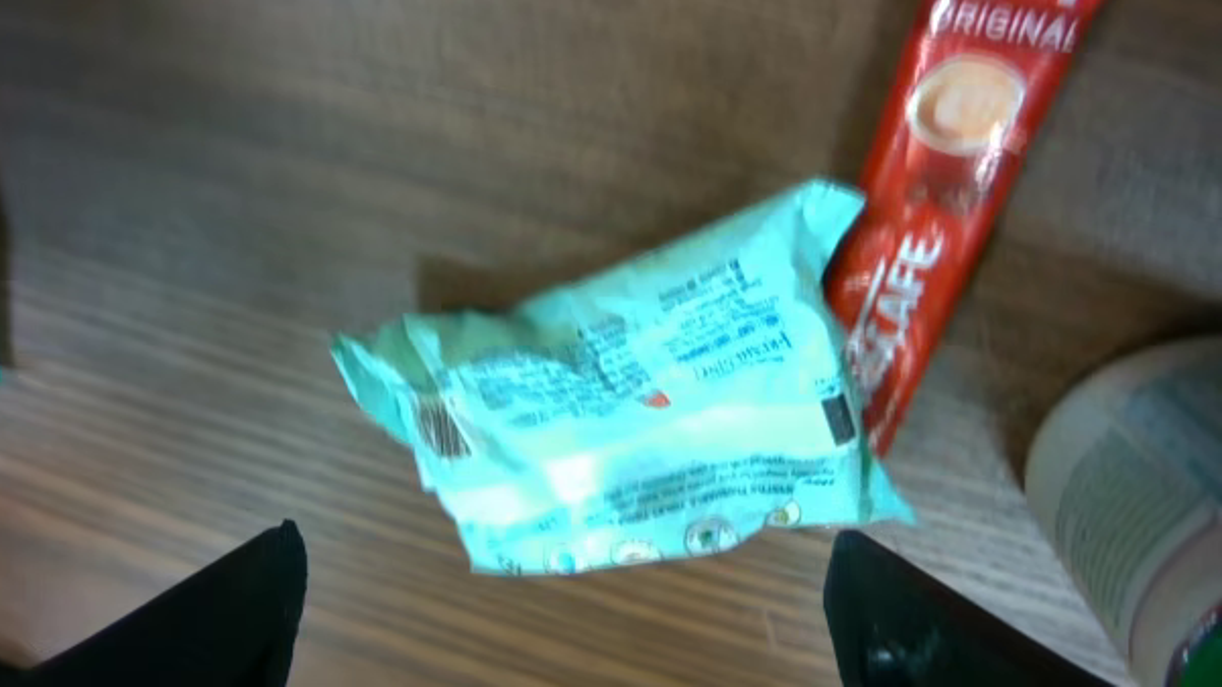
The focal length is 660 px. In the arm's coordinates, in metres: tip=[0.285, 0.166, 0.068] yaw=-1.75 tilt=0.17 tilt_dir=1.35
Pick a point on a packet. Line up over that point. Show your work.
Packet: pixel (623, 419)
Where the gripper would land: (605, 389)
Error right in the picture ≈ 0.004 m
Error up in the picture ≈ -0.007 m
Picture right, in the arm's axes = (cos(yaw), sin(yaw)) = (cos(-1.75), sin(-1.75)) = (-0.178, -0.984)
Picture up, in the arm's axes = (-sin(yaw), cos(yaw)) = (0.984, -0.178)
Move = error right × picture right + error up × picture up = 0.004 × (-0.178, -0.984) + (-0.007) × (0.984, -0.178) = (-0.008, -0.003) m
Target = tip + move = (0.285, 0.166) + (-0.008, -0.003) = (0.277, 0.163) m
Distance to move = √((-0.008)² + (-0.003)²) = 0.009 m
Lined up before the move (within 0.02 m)? 0.009 < 0.02, so yes
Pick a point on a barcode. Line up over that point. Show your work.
Barcode: pixel (438, 429)
Where the gripper would land: (605, 389)
Error right in the picture ≈ -0.037 m
Error up in the picture ≈ -0.013 m
Picture right, in the arm's axes = (cos(yaw), sin(yaw)) = (cos(-1.75), sin(-1.75)) = (-0.178, -0.984)
Picture up, in the arm's axes = (-sin(yaw), cos(yaw)) = (0.984, -0.178)
Move = error right × picture right + error up × picture up = -0.037 × (-0.178, -0.984) + (-0.013) × (0.984, -0.178) = (-0.006, 0.039) m
Target = tip + move = (0.285, 0.166) + (-0.006, 0.039) = (0.279, 0.205) m
Distance to move = √((-0.006)² + 0.039²) = 0.039 m
Lined up before the move (within 0.02 m)? 0.039 ≥ 0.02, so no
